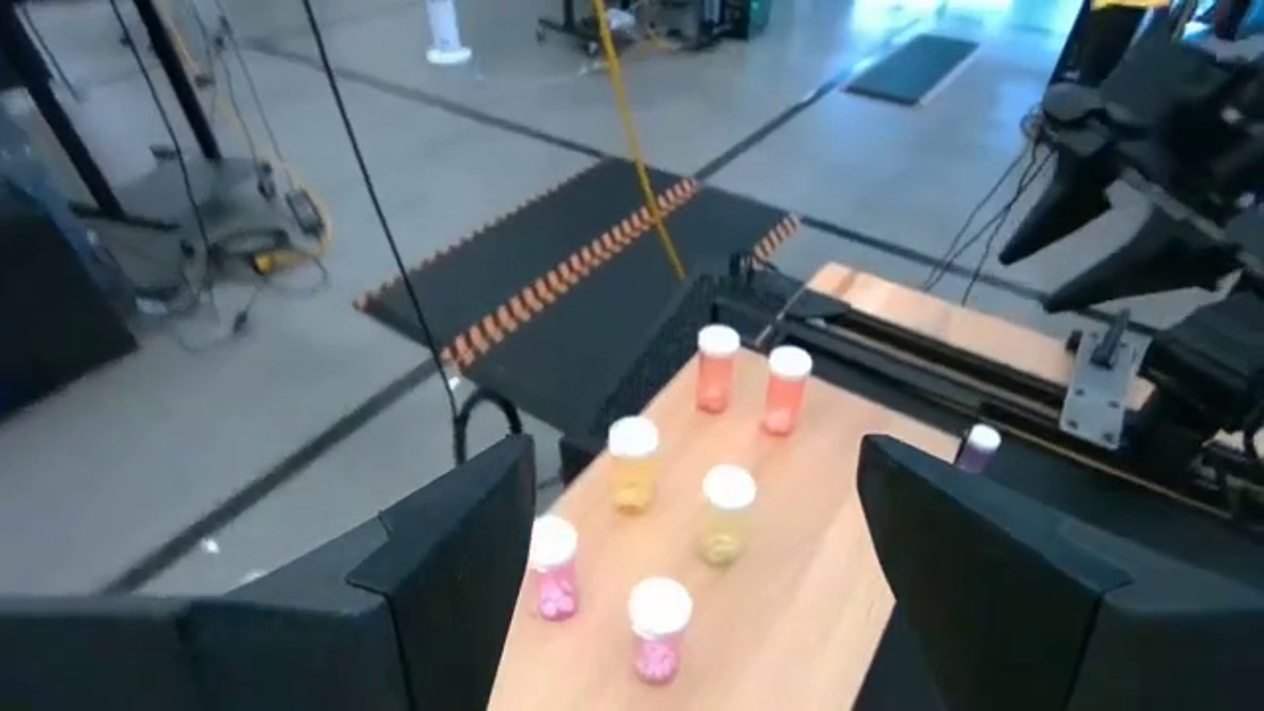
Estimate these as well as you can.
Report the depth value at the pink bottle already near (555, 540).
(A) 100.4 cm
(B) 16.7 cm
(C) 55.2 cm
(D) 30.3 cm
(D) 30.3 cm
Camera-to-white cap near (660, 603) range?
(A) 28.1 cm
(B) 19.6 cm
(A) 28.1 cm
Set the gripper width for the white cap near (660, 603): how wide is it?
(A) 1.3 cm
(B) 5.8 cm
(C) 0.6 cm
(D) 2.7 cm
(D) 2.7 cm
